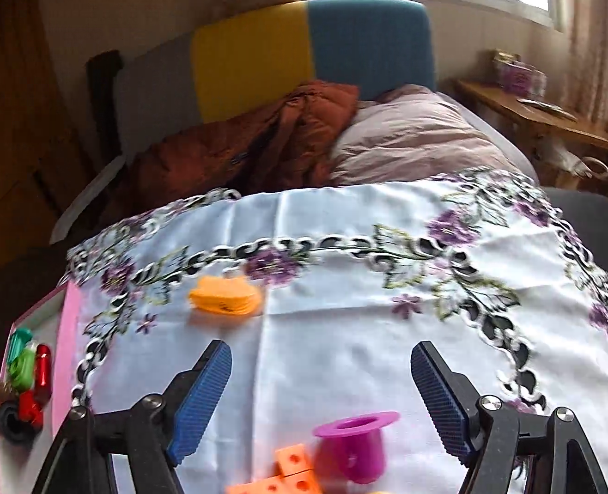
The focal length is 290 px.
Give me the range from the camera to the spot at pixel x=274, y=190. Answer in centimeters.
57.9cm from the camera.
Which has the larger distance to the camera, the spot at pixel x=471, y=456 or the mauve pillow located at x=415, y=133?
The mauve pillow located at x=415, y=133, I'd say.
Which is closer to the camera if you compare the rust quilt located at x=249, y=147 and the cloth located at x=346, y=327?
the cloth
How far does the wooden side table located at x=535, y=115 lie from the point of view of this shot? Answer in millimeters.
564mm from the camera.
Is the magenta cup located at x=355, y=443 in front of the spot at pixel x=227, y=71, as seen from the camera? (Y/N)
Y
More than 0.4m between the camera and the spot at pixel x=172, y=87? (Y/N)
Y
